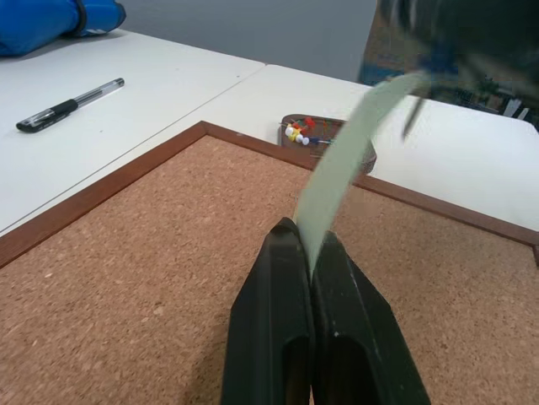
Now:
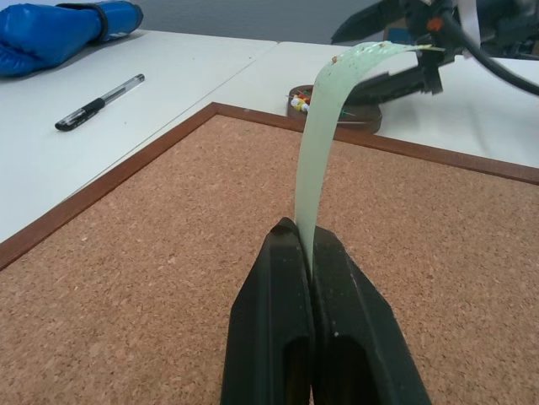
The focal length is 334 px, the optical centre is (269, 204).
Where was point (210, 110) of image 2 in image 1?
[199, 129]
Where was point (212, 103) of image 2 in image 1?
[202, 122]
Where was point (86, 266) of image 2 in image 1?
[49, 312]
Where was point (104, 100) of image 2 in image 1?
[77, 103]
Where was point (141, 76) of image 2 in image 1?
[121, 80]
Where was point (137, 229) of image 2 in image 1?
[116, 267]
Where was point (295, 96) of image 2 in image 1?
[288, 125]
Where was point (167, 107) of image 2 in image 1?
[149, 119]
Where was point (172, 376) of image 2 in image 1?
out of view
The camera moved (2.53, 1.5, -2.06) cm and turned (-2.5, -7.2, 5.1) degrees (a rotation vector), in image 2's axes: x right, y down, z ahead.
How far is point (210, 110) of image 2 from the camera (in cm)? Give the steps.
Same point in image 1: (199, 129)
Lens distortion: small
Corrected for the turn = (199, 129) rotated by (2.5, 7.2, -5.1) degrees = (234, 120)
Shift in x = 234 - 210 = 24 px
Pixels from centre = 234 - 269 = -35 px
Depth = (focal length × move right - pixels from centre × move ahead) / shift = (334 × 2.53 - (-35) × (-2.06)) / 24 = (845.02 - 72.1) / 24 = 772.92 / 24 = 32.2 cm
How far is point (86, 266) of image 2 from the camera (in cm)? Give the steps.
Same point in image 1: (49, 312)
Lens distortion: small
Corrected for the turn = (49, 312) rotated by (2.5, 7.2, -5.1) degrees = (116, 305)
Shift in y = 305 - 266 = 39 px
Pixels from centre = 305 - 204 = 101 px
Depth = (focal length × move down - pixels from centre × move ahead) / shift = (334 × 1.5 - 101 × (-2.06)) / 39 = (501 - (-208.06)) / 39 = 709.06 / 39 = 18.2 cm
